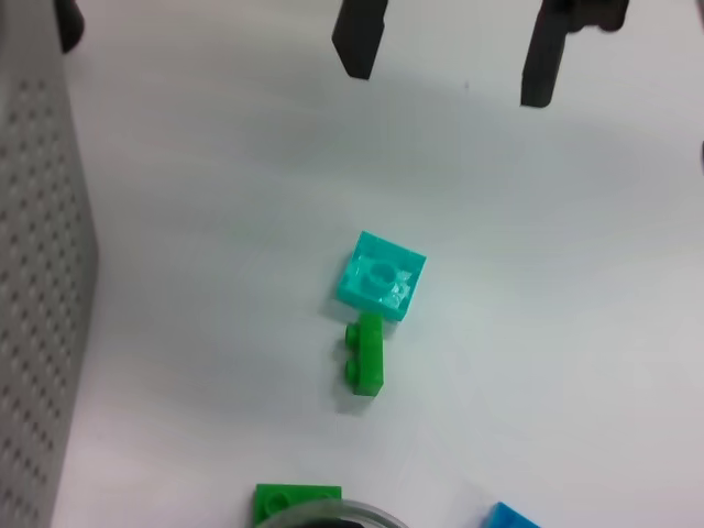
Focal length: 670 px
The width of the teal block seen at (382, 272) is 3.1 cm.
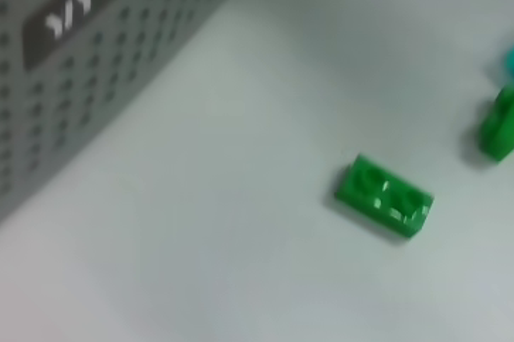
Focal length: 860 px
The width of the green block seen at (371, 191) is 1.7 cm.
